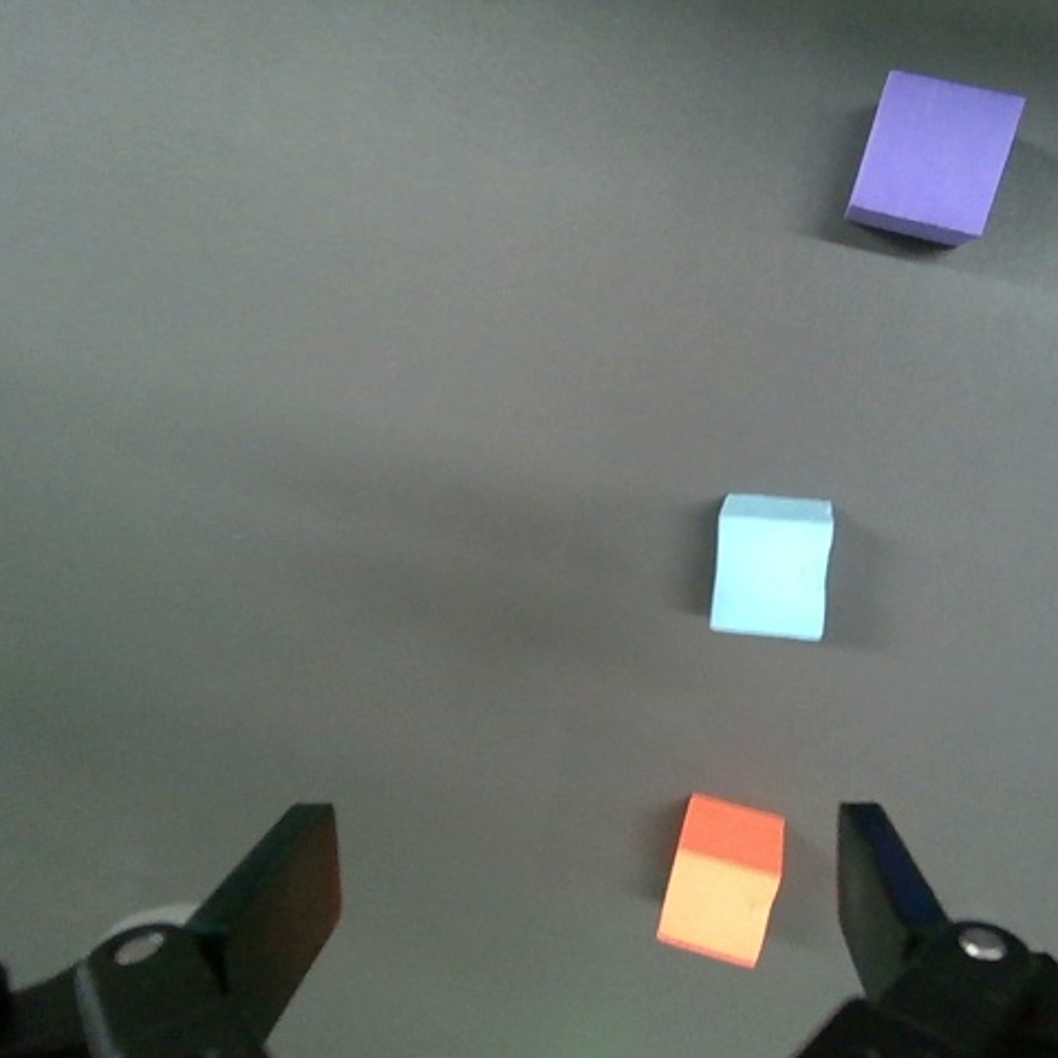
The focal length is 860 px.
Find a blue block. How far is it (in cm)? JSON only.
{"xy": [776, 538], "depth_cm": 44.1}
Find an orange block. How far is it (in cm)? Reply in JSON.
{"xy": [726, 871], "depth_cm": 48.1}
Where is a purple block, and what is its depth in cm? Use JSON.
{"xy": [942, 133], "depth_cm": 38.7}
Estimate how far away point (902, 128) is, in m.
0.392
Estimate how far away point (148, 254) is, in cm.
53.2
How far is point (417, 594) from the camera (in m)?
0.547
